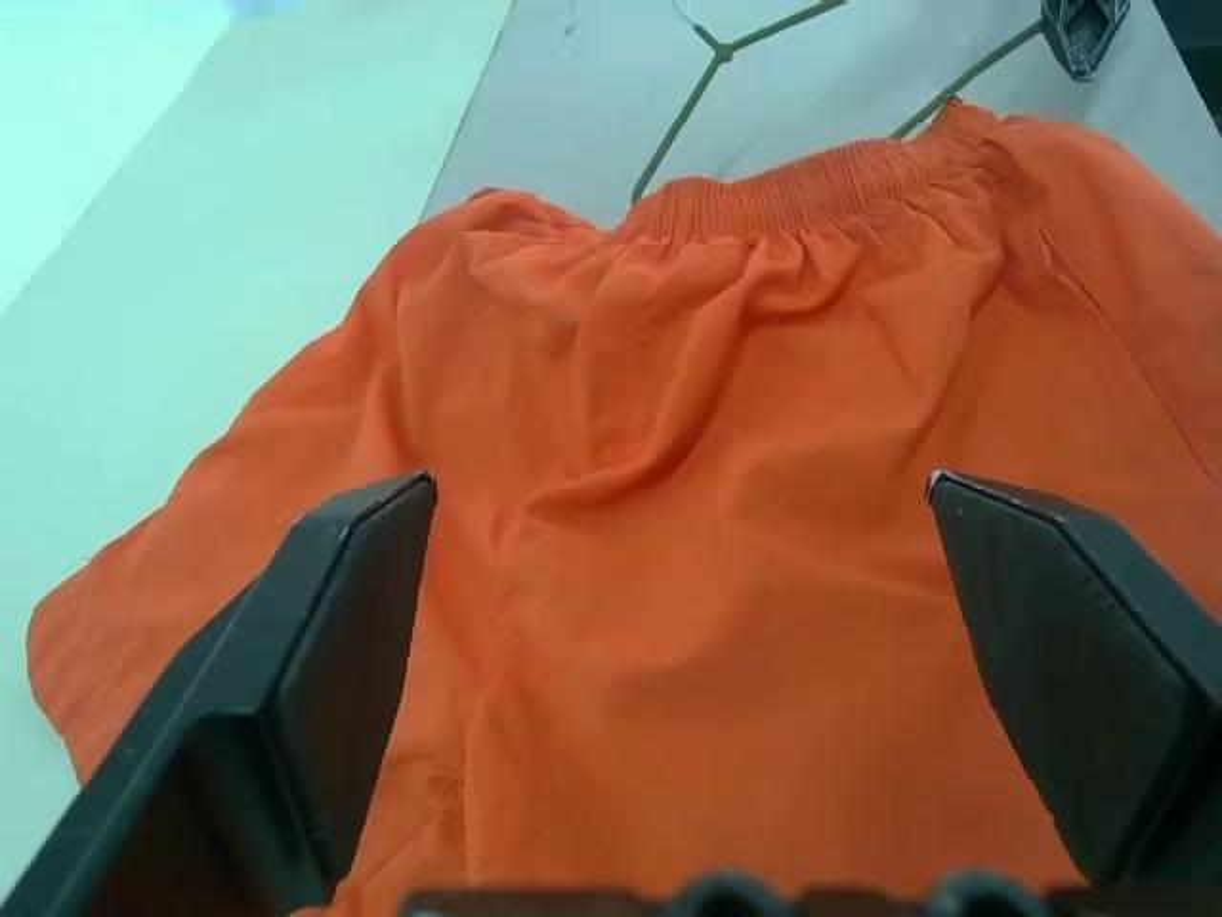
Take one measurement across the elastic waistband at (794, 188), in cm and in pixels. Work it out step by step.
Actual size ≈ 15.2 cm
Edge pixels: (614, 241), (984, 134)
Size in pixels = √((984 − 614)² + (241 − 134)²) = 385 px
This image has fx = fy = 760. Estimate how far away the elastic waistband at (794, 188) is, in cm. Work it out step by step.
Depth = focal length × actual size / size in pixels = 760 × 15.2 / 385 = 30.0 cm
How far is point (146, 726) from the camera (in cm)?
5.9
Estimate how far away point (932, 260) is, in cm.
27.0
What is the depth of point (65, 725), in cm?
29.9
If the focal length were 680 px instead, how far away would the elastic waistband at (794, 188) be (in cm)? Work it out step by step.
Depth = focal length × actual size / size in pixels = 680 × 15.2 / 385 = 26.8 cm
